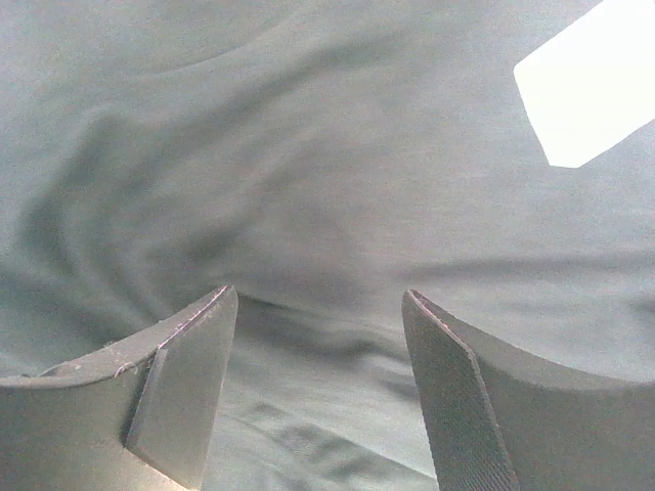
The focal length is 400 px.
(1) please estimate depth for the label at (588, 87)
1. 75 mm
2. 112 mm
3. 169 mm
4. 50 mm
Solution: 3.
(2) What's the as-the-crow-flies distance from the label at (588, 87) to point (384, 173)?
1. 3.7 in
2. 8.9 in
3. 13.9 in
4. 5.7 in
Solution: 1.
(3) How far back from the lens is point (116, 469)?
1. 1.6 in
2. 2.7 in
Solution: 2.
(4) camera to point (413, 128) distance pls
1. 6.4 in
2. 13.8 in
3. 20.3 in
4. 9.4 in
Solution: 1.
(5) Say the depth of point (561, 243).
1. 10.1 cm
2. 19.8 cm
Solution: 2.
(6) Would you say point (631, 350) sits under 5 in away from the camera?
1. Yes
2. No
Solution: 2.
